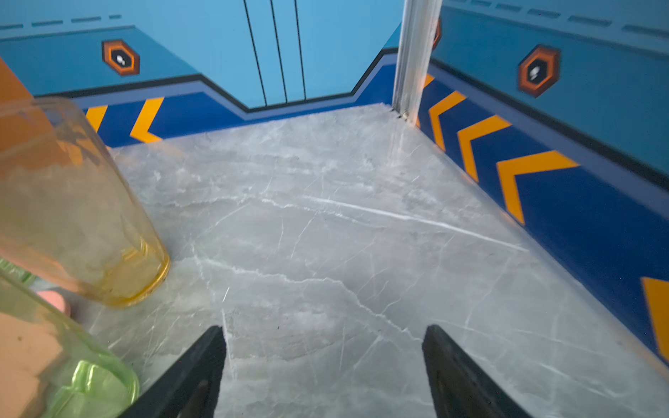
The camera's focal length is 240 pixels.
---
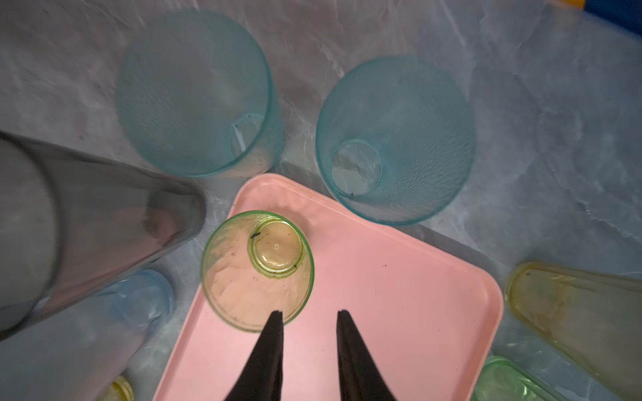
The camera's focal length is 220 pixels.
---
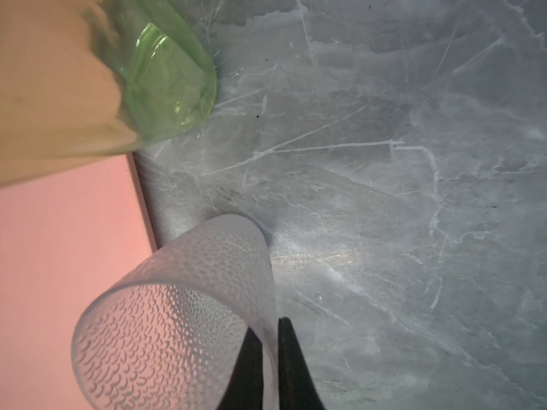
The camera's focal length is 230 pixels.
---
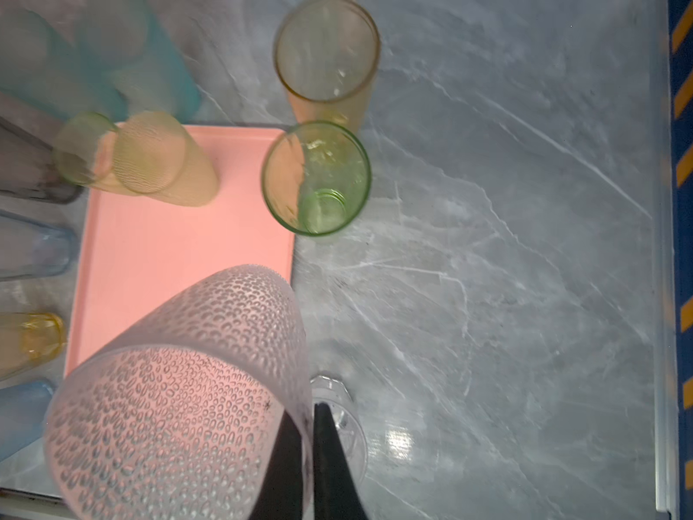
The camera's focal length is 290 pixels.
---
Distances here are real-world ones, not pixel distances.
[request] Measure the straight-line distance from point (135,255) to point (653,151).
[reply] From point (135,255) to point (653,151) it is 24.6 inches.
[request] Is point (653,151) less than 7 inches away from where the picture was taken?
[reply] No
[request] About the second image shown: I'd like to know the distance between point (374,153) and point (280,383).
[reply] distance from point (374,153) to point (280,383) is roughly 7.4 inches
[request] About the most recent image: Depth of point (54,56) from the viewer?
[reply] Looking through the camera, point (54,56) is about 9.9 inches away.
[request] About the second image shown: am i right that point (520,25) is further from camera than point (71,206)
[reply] Yes
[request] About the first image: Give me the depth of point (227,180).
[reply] Point (227,180) appears at a camera distance of 12.3 inches.
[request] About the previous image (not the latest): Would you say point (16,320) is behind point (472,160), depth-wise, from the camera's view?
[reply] Yes
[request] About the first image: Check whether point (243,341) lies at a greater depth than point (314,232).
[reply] No
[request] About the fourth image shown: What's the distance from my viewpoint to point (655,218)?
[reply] The range from the camera to point (655,218) is 14.3 inches.
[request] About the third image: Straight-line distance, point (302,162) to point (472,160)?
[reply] The actual distance between point (302,162) and point (472,160) is close to 4.4 inches.
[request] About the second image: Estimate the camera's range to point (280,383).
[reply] The camera sees point (280,383) at a depth of 3.4 inches.
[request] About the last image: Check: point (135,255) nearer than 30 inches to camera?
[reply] Yes
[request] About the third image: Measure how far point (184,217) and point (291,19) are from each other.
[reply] The distance from point (184,217) to point (291,19) is 5.6 inches.
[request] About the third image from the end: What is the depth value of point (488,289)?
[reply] Point (488,289) is at a depth of 8.4 inches.
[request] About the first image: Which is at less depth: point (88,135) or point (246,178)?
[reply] Between point (88,135) and point (246,178), the one that comes first in depth is point (88,135).
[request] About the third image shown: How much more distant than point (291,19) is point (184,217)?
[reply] The depth of point (184,217) exceeds that of point (291,19) by 1.6 inches.
